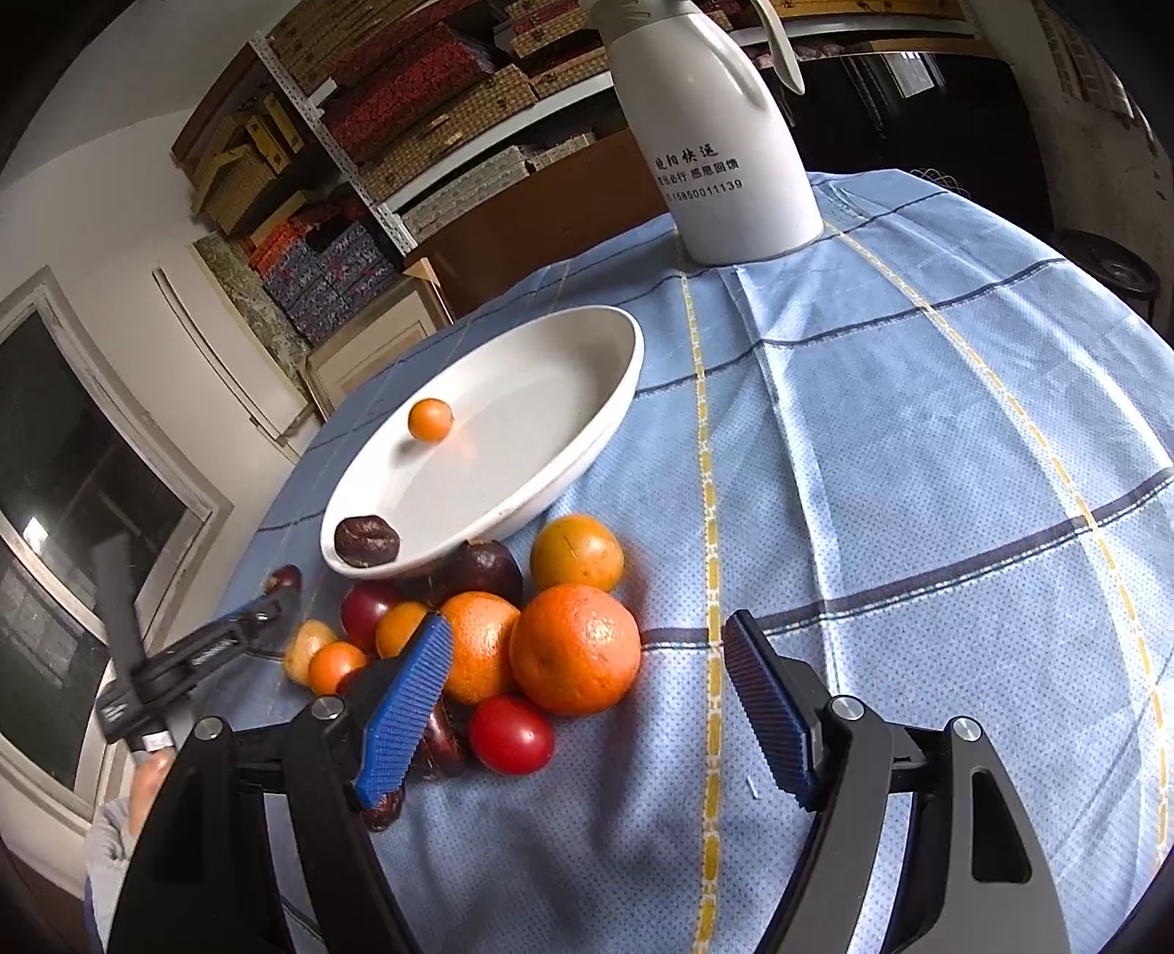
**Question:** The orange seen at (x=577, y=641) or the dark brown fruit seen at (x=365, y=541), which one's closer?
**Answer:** orange

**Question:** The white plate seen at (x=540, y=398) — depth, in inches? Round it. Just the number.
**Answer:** 13

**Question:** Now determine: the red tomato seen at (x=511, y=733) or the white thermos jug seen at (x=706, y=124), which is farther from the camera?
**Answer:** white thermos jug

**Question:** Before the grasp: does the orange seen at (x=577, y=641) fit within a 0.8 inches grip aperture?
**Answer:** no

